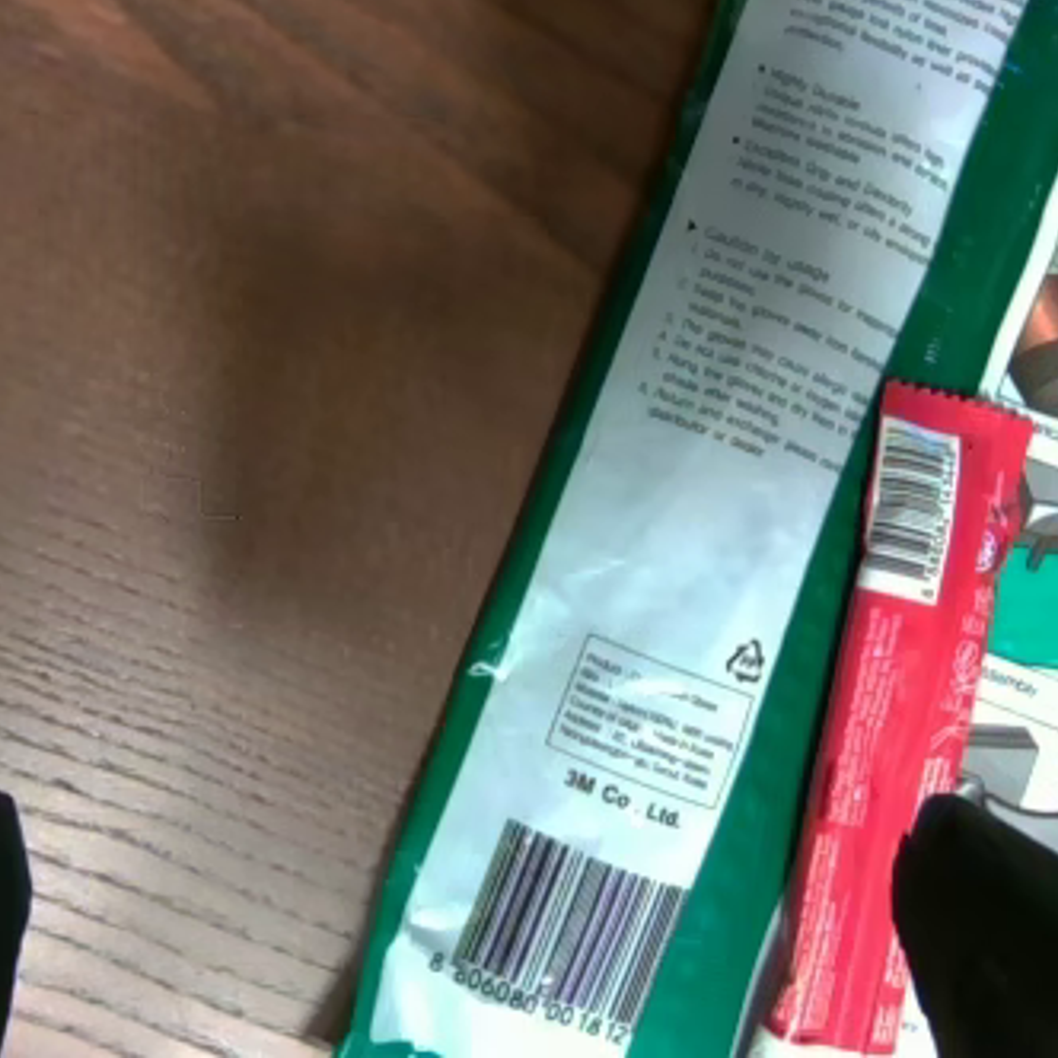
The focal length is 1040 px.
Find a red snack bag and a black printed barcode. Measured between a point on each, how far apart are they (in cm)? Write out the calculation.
Red snack bag: at (951, 441), depth ≈ 19.6 cm
Black printed barcode: at (568, 925), depth ≈ 19.1 cm
Offset in the image plane ≈ 11.6 cm
Depth offset = 19.6 - 19.1 = 0.5 cm
Straight-line distance = sqrt(offset in the image plane^2 + depth offset^2) = sqrt(11.6^2 + 0.5^2) = 11.6 cm
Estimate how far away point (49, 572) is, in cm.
19.0
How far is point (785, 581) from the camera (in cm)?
19.3
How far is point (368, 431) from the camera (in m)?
0.198
